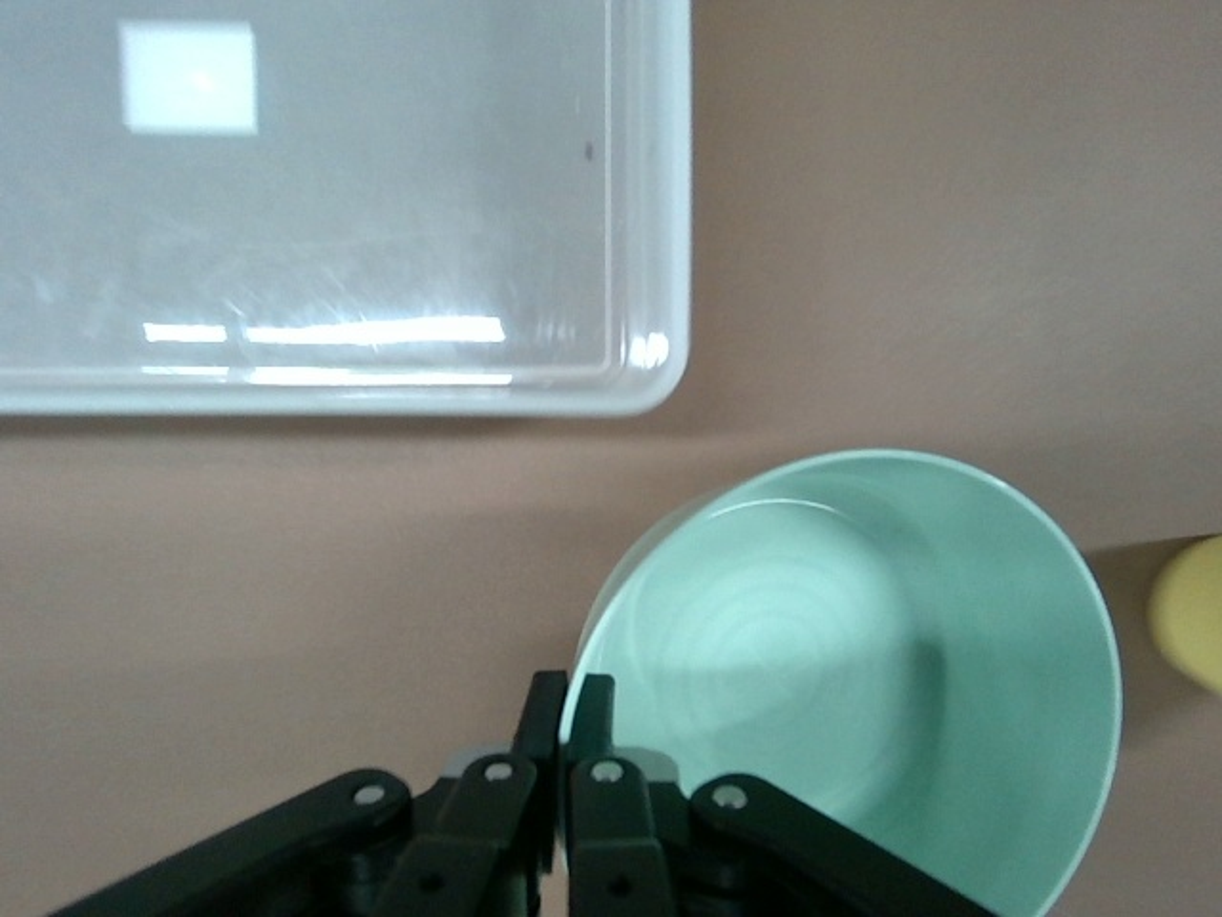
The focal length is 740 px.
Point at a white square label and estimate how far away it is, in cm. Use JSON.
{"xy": [188, 71], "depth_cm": 25.7}
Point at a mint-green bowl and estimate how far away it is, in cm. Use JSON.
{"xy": [871, 631], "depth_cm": 20.1}
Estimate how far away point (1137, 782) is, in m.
0.286
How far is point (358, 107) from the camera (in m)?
0.260
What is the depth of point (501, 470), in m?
0.270
